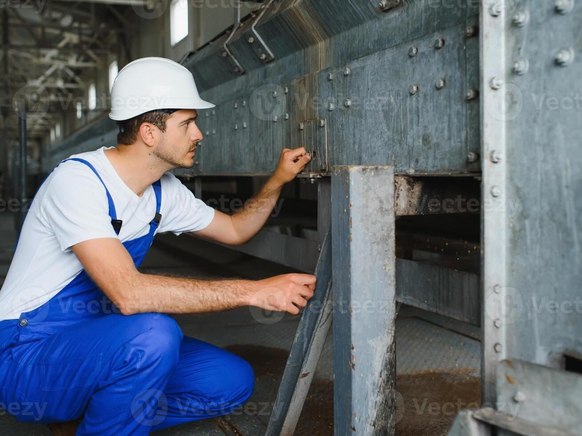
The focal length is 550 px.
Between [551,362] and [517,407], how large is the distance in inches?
5.2

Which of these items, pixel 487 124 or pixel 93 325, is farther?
pixel 93 325

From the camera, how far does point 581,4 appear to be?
1044 millimetres

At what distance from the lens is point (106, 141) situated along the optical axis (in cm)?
705

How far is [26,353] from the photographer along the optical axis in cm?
173

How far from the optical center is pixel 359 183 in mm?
1488

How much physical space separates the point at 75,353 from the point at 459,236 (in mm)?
1986

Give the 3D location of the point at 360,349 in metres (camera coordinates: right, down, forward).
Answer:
(0.19, 0.36, 1.51)

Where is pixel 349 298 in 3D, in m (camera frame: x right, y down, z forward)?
(0.16, 0.22, 1.50)

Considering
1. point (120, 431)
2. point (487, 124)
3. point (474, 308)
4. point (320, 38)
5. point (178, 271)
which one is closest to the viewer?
point (487, 124)

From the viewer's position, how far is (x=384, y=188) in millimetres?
1530

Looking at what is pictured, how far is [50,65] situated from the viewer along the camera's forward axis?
60.3 feet

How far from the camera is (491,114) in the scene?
1.21 meters

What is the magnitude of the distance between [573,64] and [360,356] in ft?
2.91

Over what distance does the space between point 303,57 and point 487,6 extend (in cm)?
112

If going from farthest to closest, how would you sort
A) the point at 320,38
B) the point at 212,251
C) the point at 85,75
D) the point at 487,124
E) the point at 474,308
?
the point at 85,75, the point at 212,251, the point at 320,38, the point at 474,308, the point at 487,124

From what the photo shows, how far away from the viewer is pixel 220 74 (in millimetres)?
3079

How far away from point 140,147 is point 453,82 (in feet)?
3.60

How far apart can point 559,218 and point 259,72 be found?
1829 millimetres

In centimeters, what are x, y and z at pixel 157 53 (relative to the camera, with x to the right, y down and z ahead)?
(-233, -288, 962)

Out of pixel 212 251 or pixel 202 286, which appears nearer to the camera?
pixel 202 286

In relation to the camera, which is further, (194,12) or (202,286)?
(194,12)

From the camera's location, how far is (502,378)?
4.04ft
